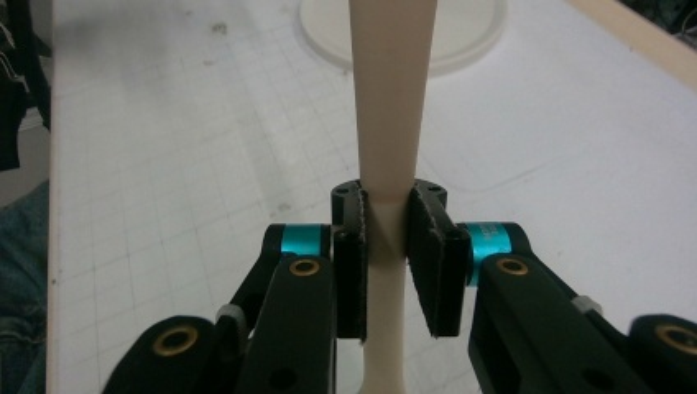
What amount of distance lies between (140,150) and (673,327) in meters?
0.330

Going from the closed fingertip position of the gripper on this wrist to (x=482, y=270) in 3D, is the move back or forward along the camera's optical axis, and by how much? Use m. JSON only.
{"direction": "back", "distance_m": 0.040}

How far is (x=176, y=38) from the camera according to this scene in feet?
1.219

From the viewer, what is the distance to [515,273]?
69 mm

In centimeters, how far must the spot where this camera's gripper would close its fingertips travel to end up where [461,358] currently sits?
13.0

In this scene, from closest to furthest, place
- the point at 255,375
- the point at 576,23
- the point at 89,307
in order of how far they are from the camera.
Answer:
the point at 255,375 < the point at 89,307 < the point at 576,23

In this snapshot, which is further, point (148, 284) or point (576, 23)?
point (576, 23)

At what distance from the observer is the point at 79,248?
0.814 feet

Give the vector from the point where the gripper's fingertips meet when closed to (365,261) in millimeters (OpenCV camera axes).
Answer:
(-5, 7, -27)

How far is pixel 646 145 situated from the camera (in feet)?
0.858

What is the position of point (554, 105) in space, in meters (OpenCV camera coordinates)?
(0.167, -0.074, 0.285)

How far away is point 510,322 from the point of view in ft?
0.195

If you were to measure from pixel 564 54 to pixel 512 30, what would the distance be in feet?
0.181

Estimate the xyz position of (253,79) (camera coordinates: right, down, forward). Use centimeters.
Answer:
(-8.6, -10.9, 32.8)

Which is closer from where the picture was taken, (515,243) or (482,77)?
(515,243)

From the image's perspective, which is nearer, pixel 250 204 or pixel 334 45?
pixel 250 204

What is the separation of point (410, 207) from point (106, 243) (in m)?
0.237

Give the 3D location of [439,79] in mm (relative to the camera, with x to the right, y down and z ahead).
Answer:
(81, -103, 311)

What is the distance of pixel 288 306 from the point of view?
6.1cm

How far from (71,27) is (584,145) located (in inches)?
20.68

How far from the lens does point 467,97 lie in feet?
0.973

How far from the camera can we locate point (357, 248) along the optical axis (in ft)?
0.261

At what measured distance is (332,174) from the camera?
0.265m

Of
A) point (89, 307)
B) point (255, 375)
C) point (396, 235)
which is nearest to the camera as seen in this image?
point (255, 375)

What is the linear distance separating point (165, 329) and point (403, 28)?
0.222ft

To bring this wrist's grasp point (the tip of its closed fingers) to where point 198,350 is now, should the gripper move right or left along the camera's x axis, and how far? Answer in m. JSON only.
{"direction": "left", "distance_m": 0.032}

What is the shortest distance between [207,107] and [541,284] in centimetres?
30.9
